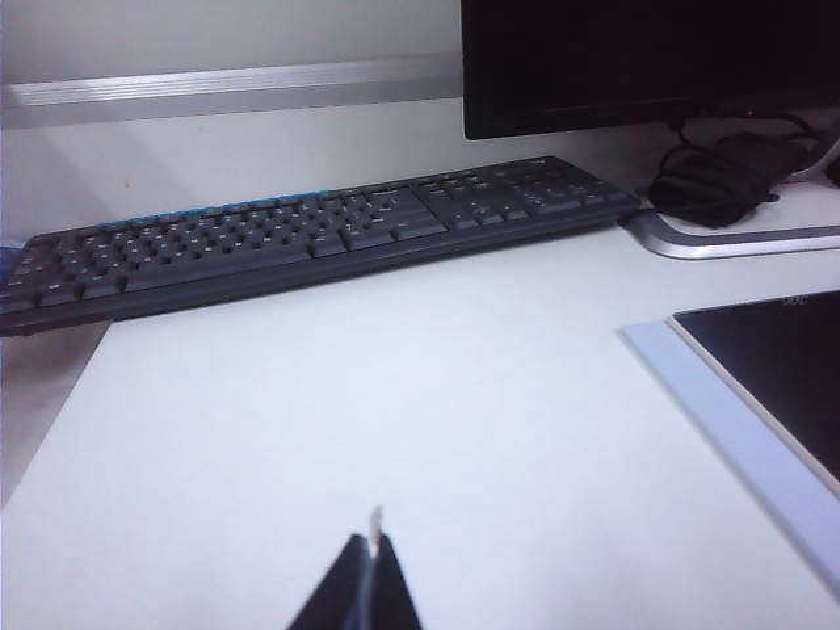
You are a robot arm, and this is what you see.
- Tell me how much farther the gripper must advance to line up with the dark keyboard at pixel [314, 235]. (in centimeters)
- 31.8 centimeters.
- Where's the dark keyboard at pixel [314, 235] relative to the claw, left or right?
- Left.
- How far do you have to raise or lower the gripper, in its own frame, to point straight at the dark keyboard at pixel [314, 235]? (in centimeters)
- Down 7.0 centimeters.
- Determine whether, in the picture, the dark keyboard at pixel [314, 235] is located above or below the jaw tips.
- Above.
